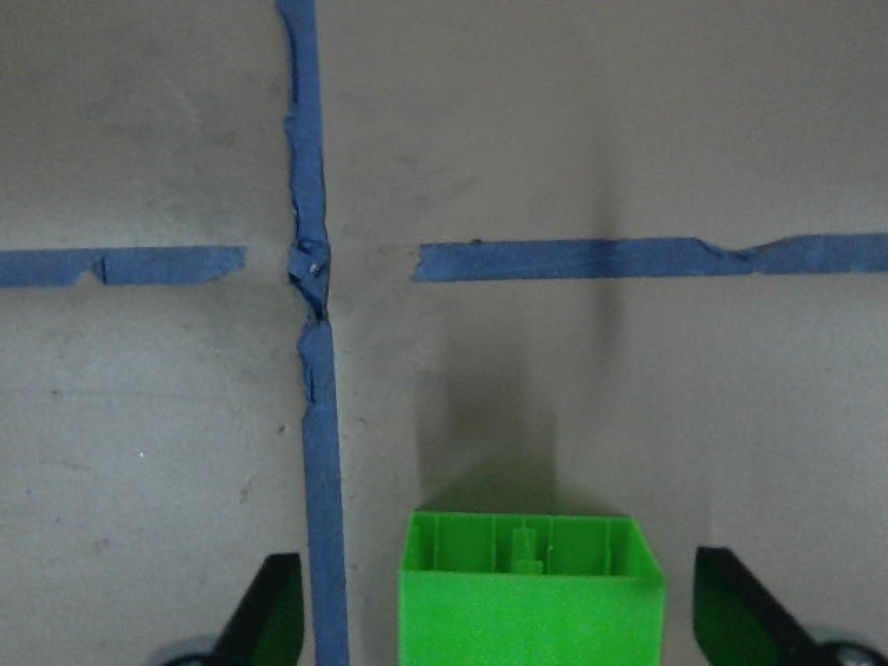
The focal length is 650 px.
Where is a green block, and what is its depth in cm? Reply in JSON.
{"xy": [501, 590], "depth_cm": 15.1}
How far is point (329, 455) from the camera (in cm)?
18.1
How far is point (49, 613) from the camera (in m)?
0.193
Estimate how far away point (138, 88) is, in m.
0.166
